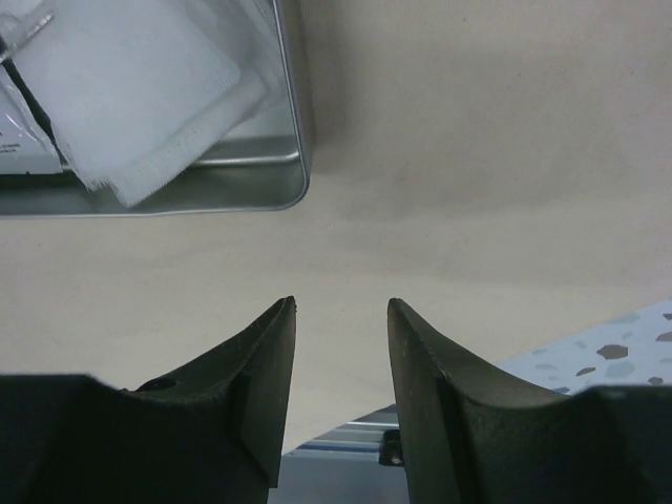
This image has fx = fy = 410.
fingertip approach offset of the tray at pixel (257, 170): 41 millimeters.
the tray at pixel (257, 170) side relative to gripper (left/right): Left.
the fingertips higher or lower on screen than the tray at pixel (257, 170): Lower.
